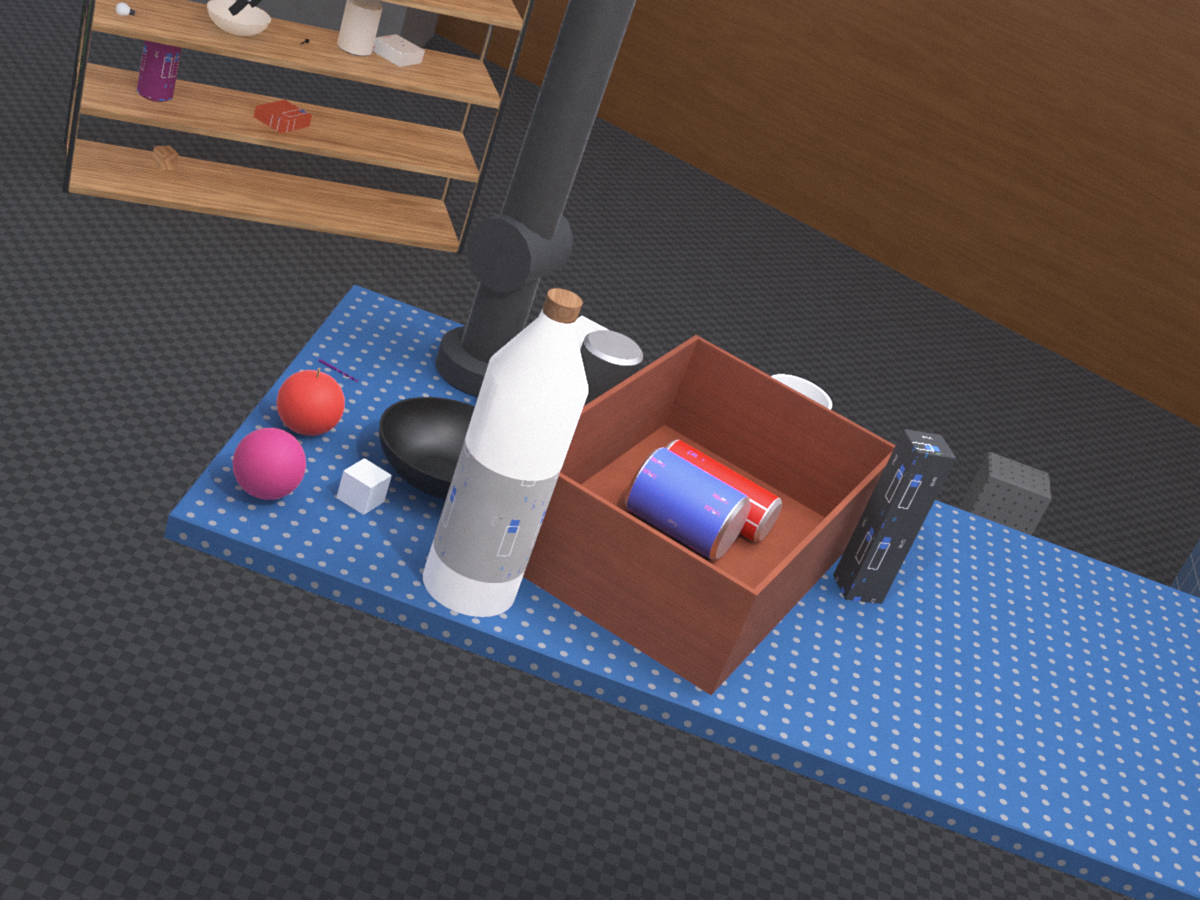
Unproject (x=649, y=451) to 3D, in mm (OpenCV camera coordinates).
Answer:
(55, 2, 1773)

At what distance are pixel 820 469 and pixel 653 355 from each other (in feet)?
5.686

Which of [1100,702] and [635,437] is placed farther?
[635,437]

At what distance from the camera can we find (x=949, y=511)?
1.873 metres

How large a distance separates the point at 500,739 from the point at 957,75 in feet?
7.937

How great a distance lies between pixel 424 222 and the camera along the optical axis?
142.98 inches

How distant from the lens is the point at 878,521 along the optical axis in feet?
5.279

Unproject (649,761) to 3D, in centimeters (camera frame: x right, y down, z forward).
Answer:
(7.4, 46.5, 239.0)

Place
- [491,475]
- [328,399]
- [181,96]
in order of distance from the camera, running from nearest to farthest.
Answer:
[491,475], [328,399], [181,96]

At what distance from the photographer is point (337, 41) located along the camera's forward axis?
3.405 m

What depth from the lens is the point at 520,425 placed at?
1.339 metres

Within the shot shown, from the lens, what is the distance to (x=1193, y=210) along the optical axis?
3.872 meters

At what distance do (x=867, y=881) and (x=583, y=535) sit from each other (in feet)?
3.577

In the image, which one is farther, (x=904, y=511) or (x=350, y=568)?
(x=904, y=511)

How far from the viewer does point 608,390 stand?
5.540ft

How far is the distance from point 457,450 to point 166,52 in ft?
6.339

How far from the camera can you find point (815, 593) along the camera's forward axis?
1646mm

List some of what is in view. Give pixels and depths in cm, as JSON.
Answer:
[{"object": "block", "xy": [363, 486], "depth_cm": 151.0}, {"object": "box", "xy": [893, 516], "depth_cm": 159.8}]
